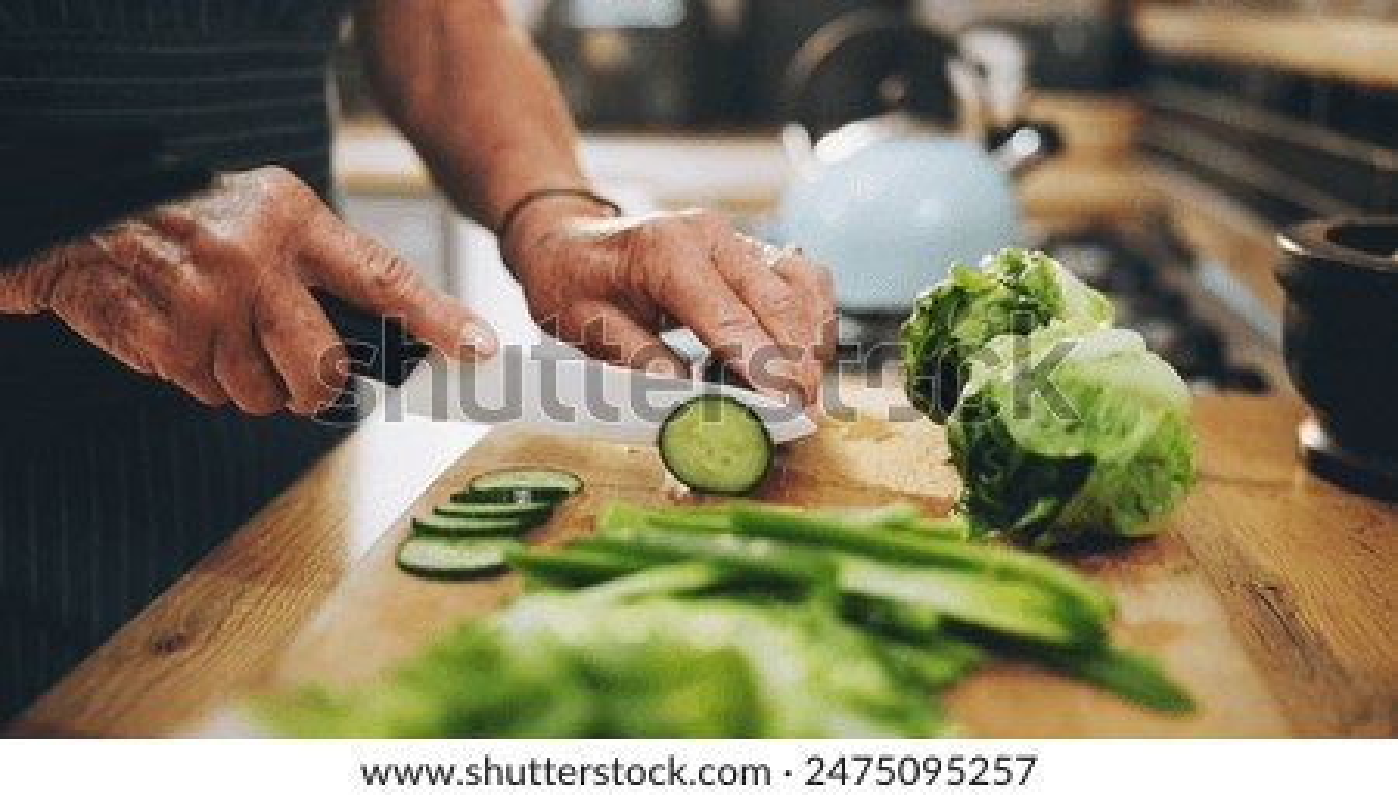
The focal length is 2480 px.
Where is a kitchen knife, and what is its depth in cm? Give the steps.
Pixel: (573, 395)
Edge pixels: (405, 383), (812, 420)
Apparent size = √((812 - 405)² + (420 - 383)²) = 409 px
True size ≈ 18.7 cm
Distance = focal length × true size / apparent size = 2480 × 18.7 / 409 = 113.4 cm
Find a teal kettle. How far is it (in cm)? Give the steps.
Pixel: (893, 162)
Edge pixels: (852, 13), (927, 284)
Apparent size = √((927 - 852)² + (284 - 13)²) = 281 px
True size ≈ 19.2 cm
Distance = focal length × true size / apparent size = 2480 × 19.2 / 281 = 169.5 cm
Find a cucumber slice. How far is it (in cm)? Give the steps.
Pixel: (455, 557)
Edge pixels: (399, 557), (514, 544)
Apparent size = √((514 - 399)² + (557 - 544)²) = 116 px
True size ≈ 4.7 cm
Distance = focal length × true size / apparent size = 2480 × 4.7 / 116 = 100.5 cm
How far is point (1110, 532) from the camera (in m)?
1.044
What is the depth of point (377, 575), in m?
0.993
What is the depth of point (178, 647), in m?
0.983
